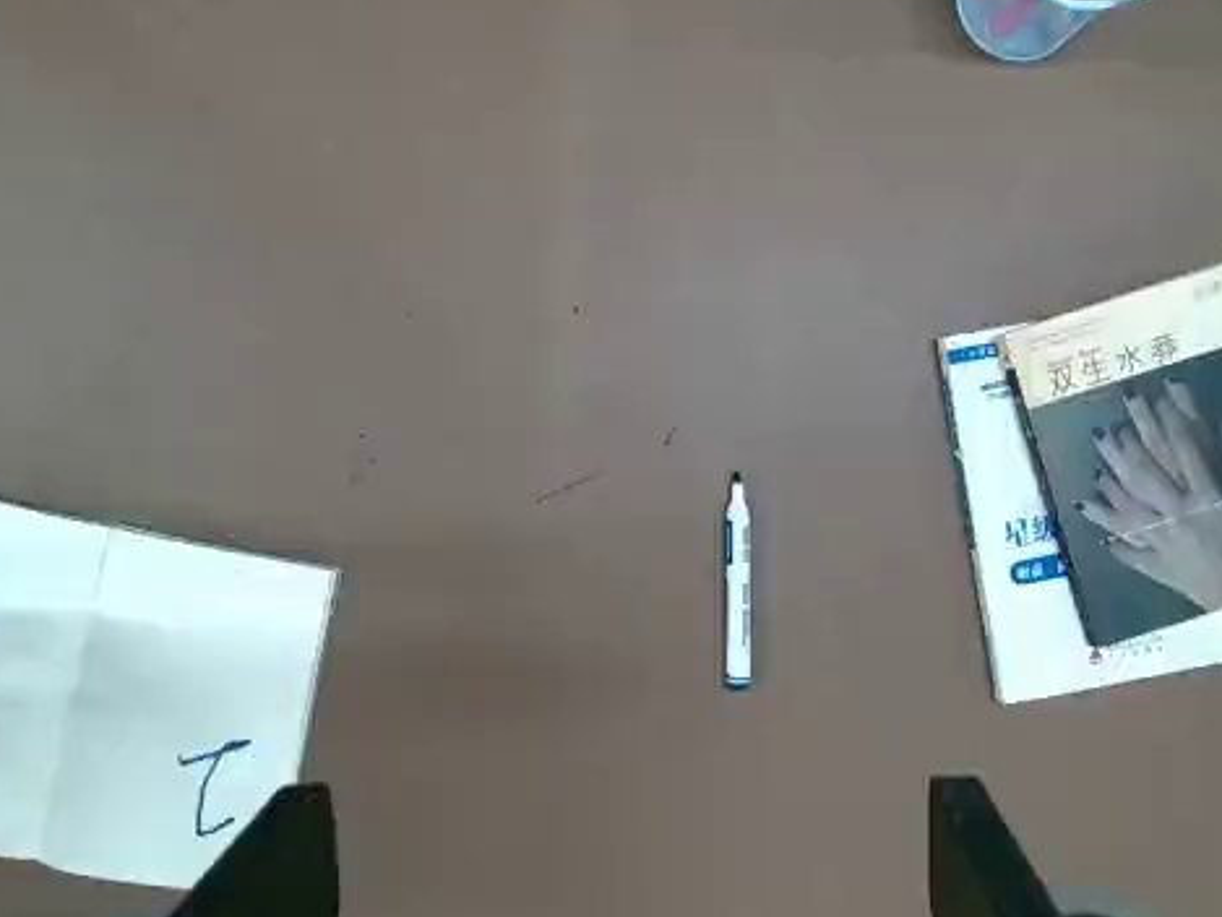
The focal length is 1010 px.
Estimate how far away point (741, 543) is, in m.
0.64
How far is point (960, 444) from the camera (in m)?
0.64
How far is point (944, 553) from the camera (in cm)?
65.1
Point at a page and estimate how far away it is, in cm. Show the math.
Pixel: (204, 649)
Edge pixels: (155, 884), (221, 549)
Span in the image = √((221 - 155)² + (884 - 549)²) = 341 px
True span ≈ 21.0 cm
Distance from the camera = focal length × true span / span in the image = 1010 × 21.0 / 341 = 62.2 cm
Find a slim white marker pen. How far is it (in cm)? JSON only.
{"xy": [736, 519], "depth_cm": 63.8}
